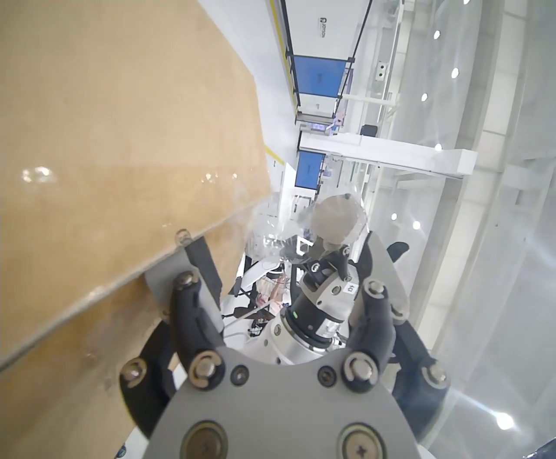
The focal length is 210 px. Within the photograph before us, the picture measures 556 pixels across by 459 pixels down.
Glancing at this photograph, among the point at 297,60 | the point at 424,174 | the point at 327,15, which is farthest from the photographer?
the point at 424,174

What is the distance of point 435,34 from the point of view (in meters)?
5.94

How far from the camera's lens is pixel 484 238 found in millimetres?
6027

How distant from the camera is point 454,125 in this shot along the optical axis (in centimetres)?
635.8

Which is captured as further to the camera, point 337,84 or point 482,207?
point 482,207

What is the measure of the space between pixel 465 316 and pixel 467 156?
4.85 metres

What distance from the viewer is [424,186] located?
7.45m

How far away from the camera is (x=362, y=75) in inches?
251.84

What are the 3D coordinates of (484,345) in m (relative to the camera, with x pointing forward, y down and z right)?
(5.162, 3.157, 5.455)

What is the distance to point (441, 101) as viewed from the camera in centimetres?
652.3

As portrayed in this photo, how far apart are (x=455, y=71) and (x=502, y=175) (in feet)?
11.85

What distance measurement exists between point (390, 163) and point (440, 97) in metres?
2.78

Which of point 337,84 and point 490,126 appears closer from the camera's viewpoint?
point 337,84

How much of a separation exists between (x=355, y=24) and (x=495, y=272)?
6.97 meters

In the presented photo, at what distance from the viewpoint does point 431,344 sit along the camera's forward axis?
22.688ft

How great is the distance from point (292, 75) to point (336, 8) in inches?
74.33

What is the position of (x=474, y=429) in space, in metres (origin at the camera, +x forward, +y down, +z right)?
(4.914, 5.564, 5.271)

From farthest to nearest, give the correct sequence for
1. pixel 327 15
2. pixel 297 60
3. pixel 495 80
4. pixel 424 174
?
1. pixel 424 174
2. pixel 495 80
3. pixel 297 60
4. pixel 327 15

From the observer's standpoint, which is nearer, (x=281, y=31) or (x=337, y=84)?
(x=281, y=31)

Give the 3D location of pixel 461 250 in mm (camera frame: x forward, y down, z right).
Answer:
(6421, 670, 5707)

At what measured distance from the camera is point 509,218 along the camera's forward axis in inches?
212.74

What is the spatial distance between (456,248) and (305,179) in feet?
18.16

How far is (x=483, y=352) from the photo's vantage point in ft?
16.95
